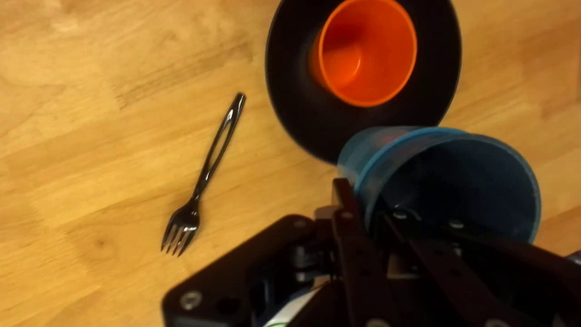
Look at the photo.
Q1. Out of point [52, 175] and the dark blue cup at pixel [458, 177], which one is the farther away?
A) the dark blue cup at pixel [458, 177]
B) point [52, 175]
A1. B

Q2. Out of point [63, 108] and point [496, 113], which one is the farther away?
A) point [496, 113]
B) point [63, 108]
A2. A

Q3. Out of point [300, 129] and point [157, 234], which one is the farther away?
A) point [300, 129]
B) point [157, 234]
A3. B

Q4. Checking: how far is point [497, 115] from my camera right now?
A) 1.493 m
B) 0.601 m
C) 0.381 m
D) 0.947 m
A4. C

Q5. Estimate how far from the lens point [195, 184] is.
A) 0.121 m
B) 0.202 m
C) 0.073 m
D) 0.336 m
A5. D

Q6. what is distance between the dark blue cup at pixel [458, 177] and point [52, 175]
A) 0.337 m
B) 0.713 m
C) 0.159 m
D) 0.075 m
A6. A

